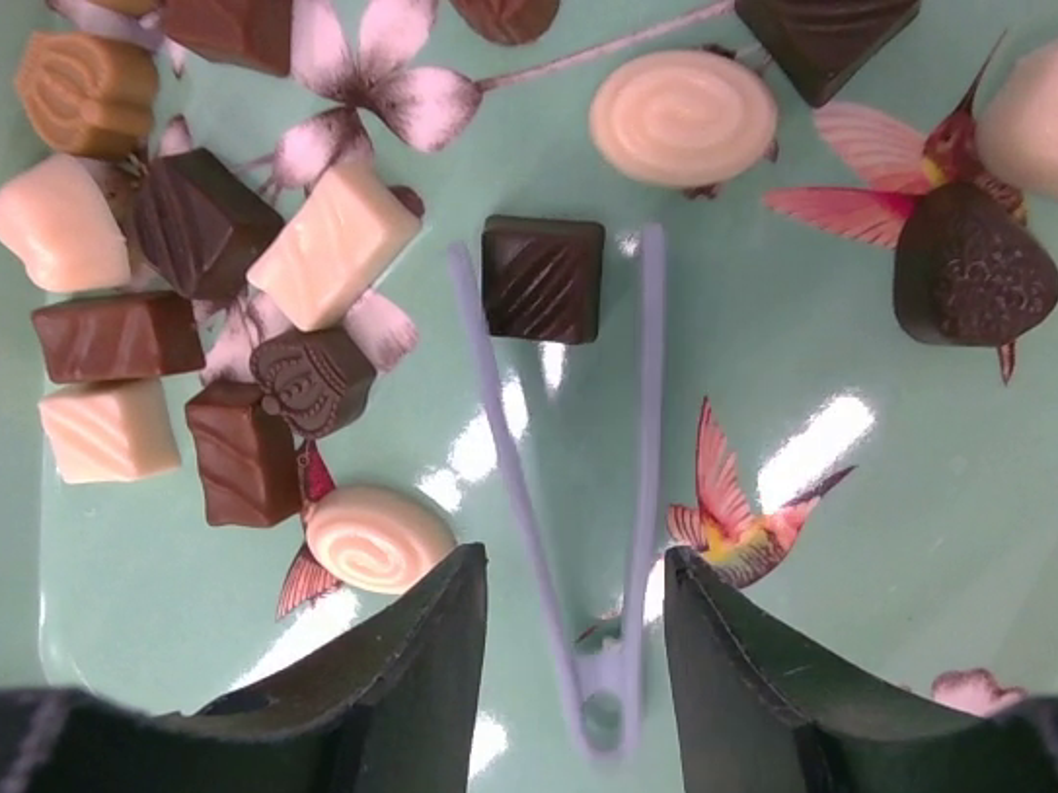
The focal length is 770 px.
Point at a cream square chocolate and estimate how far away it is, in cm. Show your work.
Pixel: (351, 228)
Endpoints: (279, 305), (387, 187)
Size in pixels = sqrt((387 - 279)^2 + (305 - 187)^2) = 160 px
Physical size: about 3.6 cm
Distance from the camera = focal length * physical size / size in pixels = 770 * 3.6 / 160 = 17.3 cm
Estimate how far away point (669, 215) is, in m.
0.168
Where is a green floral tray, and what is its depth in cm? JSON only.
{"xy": [1002, 517], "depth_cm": 18.1}
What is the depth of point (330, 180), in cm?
16.2
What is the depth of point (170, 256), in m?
0.171
